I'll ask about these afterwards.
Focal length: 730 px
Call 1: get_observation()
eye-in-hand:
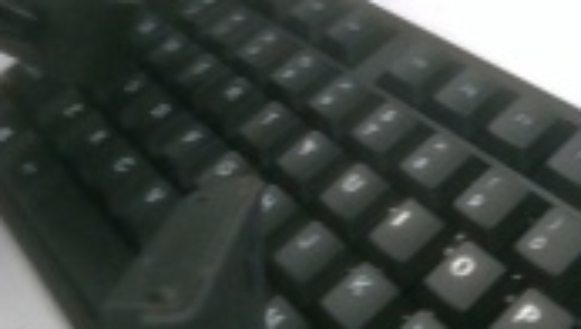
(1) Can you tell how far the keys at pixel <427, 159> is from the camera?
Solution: 17.9 centimetres
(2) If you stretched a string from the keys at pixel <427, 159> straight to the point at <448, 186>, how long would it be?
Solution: 1.0 centimetres
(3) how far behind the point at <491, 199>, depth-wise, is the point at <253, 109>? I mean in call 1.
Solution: 5.1 centimetres
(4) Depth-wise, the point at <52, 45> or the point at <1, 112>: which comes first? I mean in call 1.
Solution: the point at <52, 45>
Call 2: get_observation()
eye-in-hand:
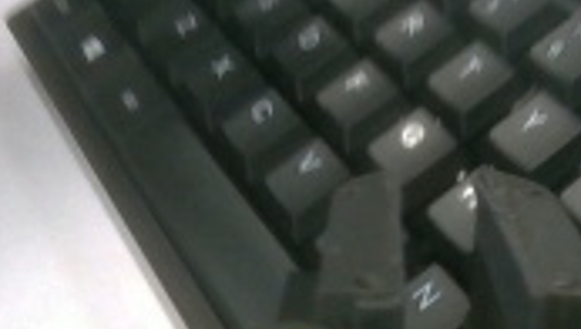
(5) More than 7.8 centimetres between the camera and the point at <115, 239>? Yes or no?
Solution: yes
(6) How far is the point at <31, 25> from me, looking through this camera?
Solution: 20.7 centimetres
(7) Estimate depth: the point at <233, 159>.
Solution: 15.8 centimetres
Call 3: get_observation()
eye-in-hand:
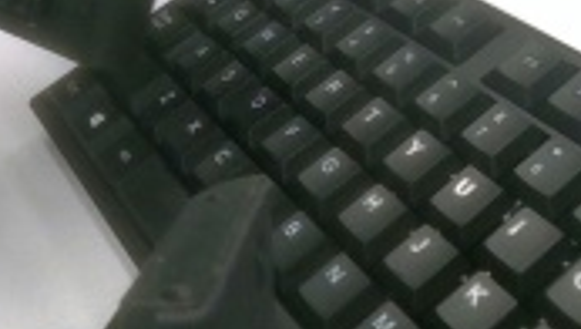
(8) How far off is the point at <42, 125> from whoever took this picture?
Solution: 28.4 centimetres
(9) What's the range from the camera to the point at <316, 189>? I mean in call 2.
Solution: 14.3 centimetres
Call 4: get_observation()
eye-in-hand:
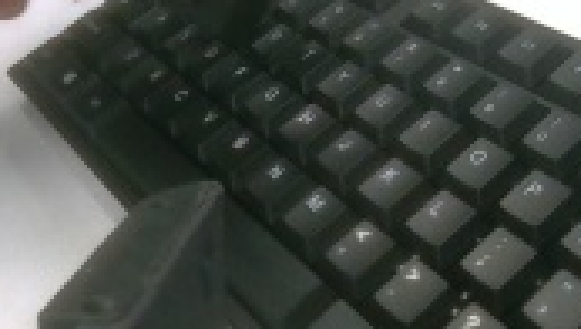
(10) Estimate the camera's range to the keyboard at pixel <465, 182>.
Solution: 18.3 centimetres
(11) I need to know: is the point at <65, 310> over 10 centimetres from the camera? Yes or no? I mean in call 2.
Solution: yes
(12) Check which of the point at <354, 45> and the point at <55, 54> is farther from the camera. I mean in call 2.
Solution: the point at <55, 54>
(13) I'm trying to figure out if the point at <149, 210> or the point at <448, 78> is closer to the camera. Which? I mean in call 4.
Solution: the point at <149, 210>
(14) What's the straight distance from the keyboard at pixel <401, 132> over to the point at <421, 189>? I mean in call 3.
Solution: 2.1 centimetres
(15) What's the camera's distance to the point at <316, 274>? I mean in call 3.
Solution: 17.5 centimetres
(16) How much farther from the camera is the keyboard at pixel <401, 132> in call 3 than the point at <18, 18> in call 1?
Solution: 2.7 centimetres
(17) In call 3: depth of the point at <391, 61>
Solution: 21.1 centimetres
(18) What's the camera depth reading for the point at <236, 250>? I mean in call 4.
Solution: 19.7 centimetres
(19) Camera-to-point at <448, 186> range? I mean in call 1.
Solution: 17.3 centimetres
